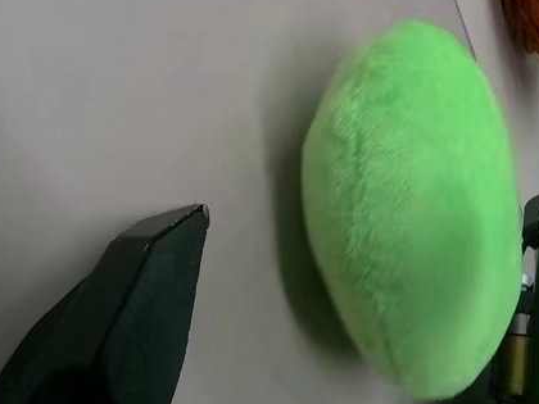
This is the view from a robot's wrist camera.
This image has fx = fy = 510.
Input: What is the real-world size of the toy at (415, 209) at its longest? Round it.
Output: 9 centimetres
